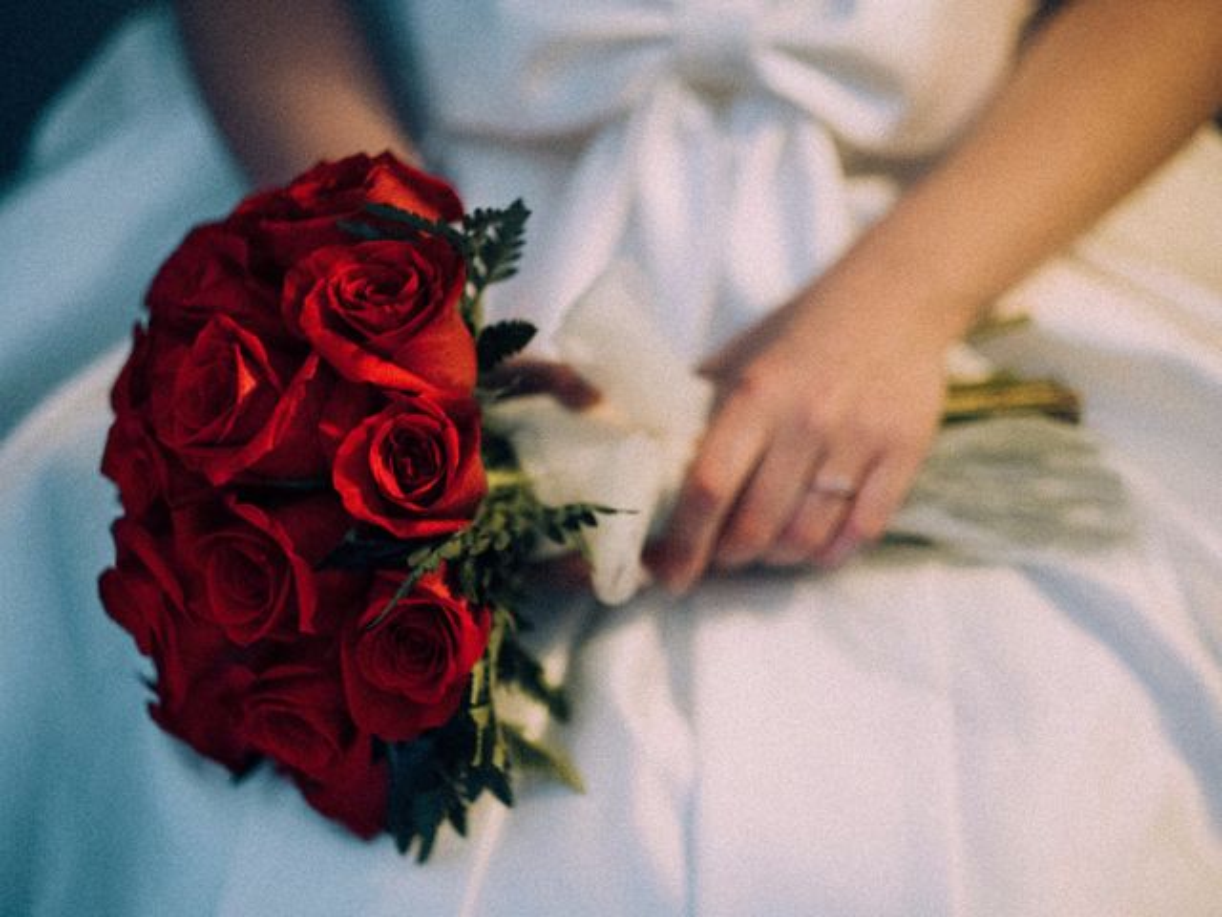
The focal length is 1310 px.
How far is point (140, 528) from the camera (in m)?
0.467
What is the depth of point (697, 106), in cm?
67.3
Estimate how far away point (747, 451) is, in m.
0.558
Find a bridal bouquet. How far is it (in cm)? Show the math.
Position in the image: (335, 499)
Opposite edges: (306, 172), (363, 831)
Size in pixels = √((363 − 306)² + (831 − 172)²) = 661 px
True size ≈ 23.0 cm
Depth = focal length × true size / size in pixels = 1310 × 23.0 / 661 = 45.6 cm
